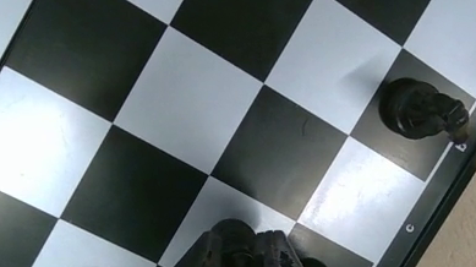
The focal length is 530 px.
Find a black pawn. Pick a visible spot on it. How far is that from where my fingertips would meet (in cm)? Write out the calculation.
Where the fingertips would meet: pixel (246, 243), depth ~ 14.8 cm
Black pawn: pixel (423, 113), depth ~ 15.9 cm
Forward = object depth - fingertip depth = 15.9 - 14.8 = 1.1 cm
Right of the fingertips ~ 5.3 cm
Down from the fingertips ~ -3.7 cm
Straight-line distance = sqrt(forward**2 + right**2 + down**2) = sqrt(1.1**2 + 5.3**2 + (-3.7)**2) = 6.6 cm
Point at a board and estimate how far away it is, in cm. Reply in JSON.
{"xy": [81, 44], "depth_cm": 14.2}
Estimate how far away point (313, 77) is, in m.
0.157
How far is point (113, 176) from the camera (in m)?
0.151
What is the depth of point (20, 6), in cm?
13.6
